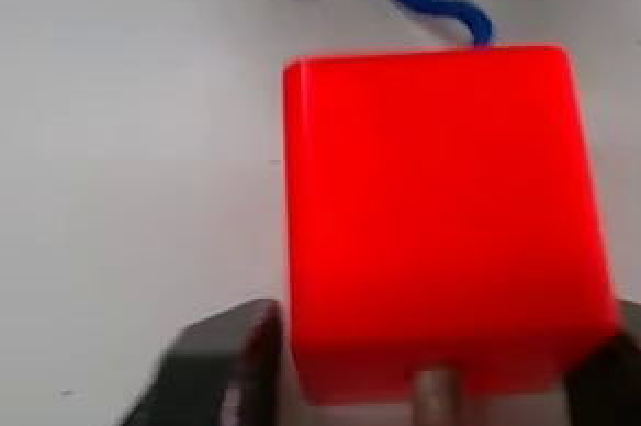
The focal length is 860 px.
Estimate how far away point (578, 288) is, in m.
0.078
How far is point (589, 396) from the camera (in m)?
0.086
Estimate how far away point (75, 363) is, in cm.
9.9
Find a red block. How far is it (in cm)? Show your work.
Position in the image: (437, 211)
Endpoints: (438, 53), (457, 369)
Size in the image = √((457 − 438)² + (369 − 53)²) = 317 px
Physical size ≈ 3.1 cm
Distance = focal length × physical size / size in the image = 860 × 3.1 / 317 = 8.4 cm
